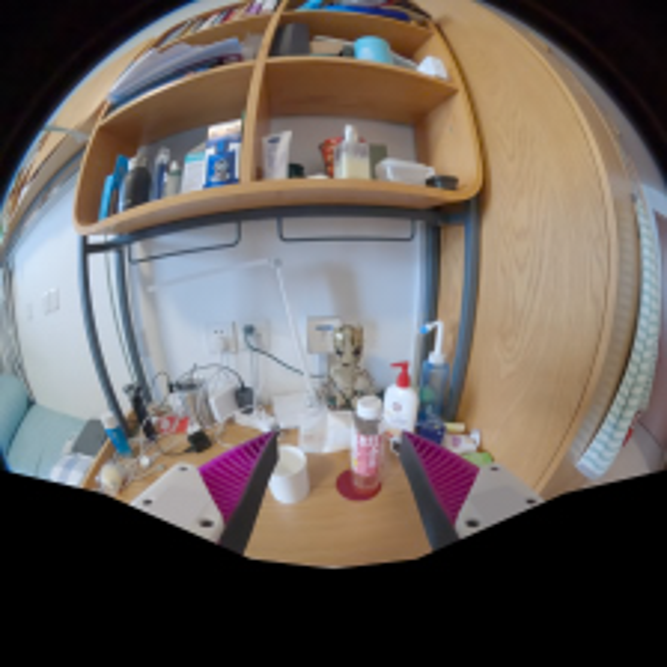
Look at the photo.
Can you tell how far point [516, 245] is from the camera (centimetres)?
It's about 35.3 cm away.
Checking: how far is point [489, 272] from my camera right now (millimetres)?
Roughly 439 mm from the viewpoint.
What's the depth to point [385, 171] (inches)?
Roughly 14.1 in.
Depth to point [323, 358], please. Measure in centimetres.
Maybe 67.4 cm.
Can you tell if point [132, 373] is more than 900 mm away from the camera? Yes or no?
No.
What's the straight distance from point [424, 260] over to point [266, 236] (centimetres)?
roughly 40.5 cm
